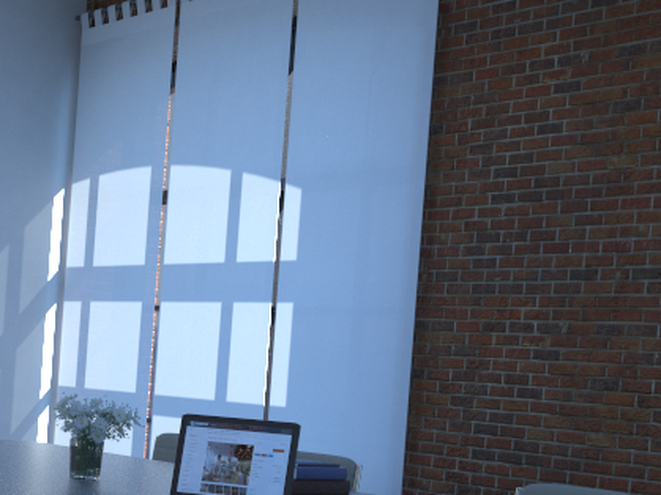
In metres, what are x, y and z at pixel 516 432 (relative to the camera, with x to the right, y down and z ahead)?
(0.93, 0.93, 6.94)

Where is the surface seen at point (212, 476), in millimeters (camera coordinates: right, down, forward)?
(-351, 677, 4106)

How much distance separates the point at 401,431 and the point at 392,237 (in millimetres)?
1070

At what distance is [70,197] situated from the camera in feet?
34.7

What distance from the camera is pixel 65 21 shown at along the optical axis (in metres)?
10.6

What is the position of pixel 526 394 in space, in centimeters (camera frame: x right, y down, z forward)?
(98, 73, 692)

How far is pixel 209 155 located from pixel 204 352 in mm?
1268

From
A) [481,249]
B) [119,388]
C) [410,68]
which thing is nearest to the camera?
[481,249]

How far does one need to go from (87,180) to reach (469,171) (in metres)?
3.79

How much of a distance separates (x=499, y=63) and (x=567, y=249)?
1.12 m

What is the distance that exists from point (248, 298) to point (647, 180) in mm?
2975

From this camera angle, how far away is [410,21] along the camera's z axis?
25.7 ft

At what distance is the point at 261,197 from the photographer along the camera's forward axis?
8680 millimetres

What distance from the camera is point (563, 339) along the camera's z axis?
6.79m

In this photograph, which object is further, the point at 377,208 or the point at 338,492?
the point at 377,208

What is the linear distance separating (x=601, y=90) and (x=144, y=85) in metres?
3.99

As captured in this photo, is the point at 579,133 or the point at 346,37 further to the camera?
the point at 346,37

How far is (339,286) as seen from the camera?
8013mm

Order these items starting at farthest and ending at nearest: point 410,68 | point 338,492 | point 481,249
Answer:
1. point 410,68
2. point 481,249
3. point 338,492

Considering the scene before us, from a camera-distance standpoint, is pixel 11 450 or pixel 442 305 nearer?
pixel 11 450

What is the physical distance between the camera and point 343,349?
7.92 m

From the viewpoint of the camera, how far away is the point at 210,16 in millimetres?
9323

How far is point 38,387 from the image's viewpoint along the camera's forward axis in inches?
407
